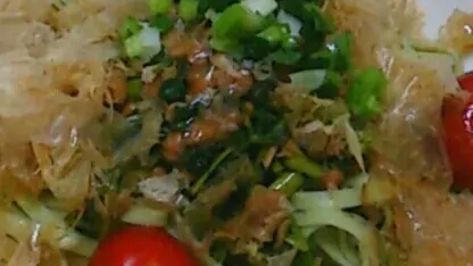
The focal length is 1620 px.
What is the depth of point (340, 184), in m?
0.392
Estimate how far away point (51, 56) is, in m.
0.396
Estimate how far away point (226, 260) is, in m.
0.391
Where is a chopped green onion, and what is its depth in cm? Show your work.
Pixel: (366, 92)
Opposite edges: (359, 117), (373, 68)
Span in pixels = sqrt((373 - 359)^2 + (117 - 68)^2) = 51 px
True span ≈ 1.2 cm
Depth = focal length * true span / span in pixels = 1620 * 1.2 / 51 = 38.1 cm
